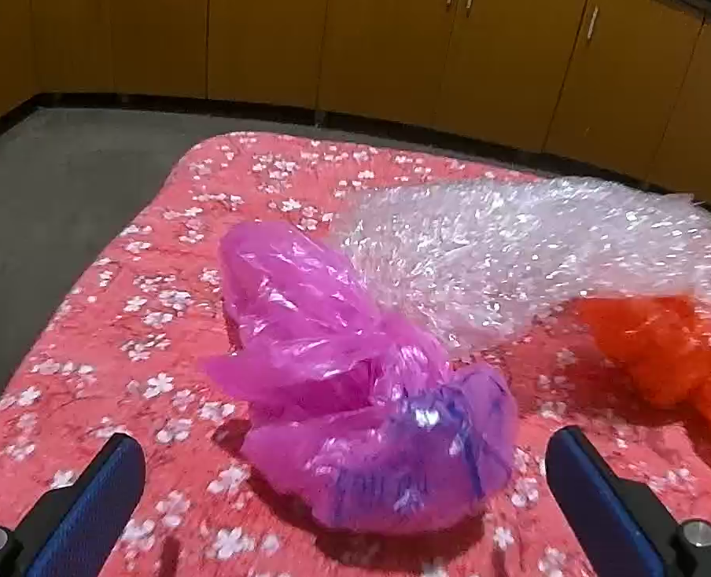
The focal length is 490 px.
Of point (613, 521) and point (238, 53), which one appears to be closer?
point (613, 521)

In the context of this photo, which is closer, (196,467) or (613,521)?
(613,521)

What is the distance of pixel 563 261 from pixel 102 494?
16.6cm

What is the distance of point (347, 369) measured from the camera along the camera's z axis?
0.437 ft

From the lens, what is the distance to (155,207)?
0.265m

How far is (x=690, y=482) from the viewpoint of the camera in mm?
158

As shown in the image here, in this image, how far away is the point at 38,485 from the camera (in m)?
0.129

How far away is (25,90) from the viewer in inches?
55.10

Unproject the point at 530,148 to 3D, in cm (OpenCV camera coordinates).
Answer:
(57.1, -45.6, 146.5)

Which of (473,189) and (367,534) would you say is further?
(473,189)

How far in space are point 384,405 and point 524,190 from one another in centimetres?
13.5

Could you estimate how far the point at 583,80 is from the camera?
1279mm

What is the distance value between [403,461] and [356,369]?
2.9cm

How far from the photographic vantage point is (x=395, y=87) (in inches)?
54.95

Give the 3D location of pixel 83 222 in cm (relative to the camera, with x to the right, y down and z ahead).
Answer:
(-66.0, -16.2, 104.1)

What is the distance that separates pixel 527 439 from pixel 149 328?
0.160 meters

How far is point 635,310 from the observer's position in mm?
171

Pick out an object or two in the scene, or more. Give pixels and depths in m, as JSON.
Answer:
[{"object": "orange bag", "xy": [701, 359], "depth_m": 0.174}, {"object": "purple bag", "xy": [371, 420], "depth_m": 0.127}]
